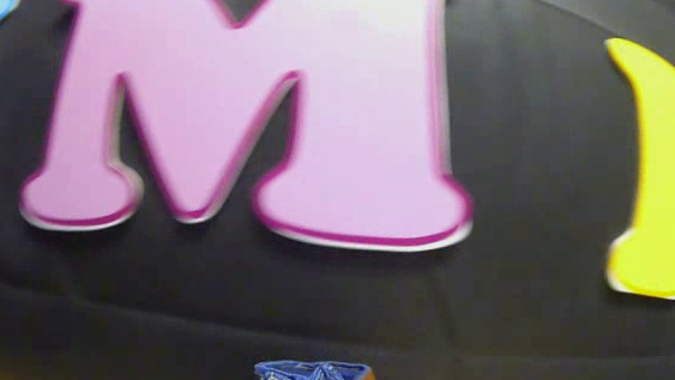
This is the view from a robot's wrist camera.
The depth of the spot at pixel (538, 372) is 36.0cm.
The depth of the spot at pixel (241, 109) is 33.7cm.
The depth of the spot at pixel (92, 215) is 32.7cm.
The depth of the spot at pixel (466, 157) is 35.8cm.
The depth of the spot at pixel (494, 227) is 36.0cm.
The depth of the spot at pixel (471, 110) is 36.1cm.
